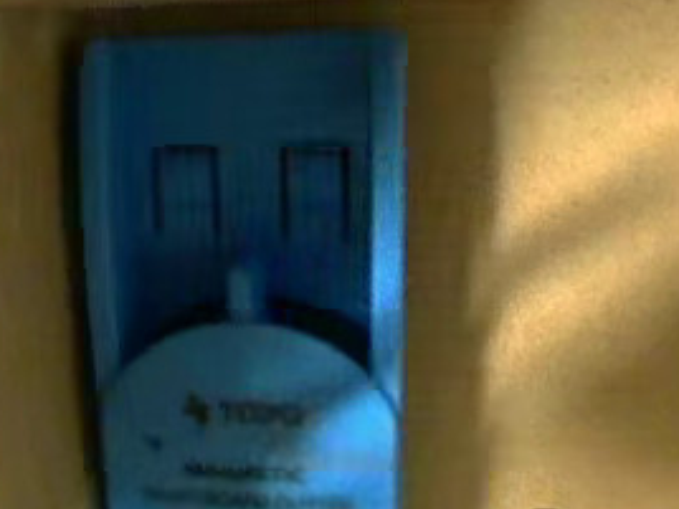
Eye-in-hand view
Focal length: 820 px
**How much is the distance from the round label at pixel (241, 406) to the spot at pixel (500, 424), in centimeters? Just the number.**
5.7

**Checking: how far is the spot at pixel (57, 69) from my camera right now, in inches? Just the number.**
5.0

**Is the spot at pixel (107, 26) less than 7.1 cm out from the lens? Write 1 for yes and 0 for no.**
0

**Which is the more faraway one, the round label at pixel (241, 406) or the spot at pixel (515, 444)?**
spot at pixel (515, 444)

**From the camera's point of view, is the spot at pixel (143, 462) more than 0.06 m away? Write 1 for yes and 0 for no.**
1

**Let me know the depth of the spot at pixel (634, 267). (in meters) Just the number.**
0.159

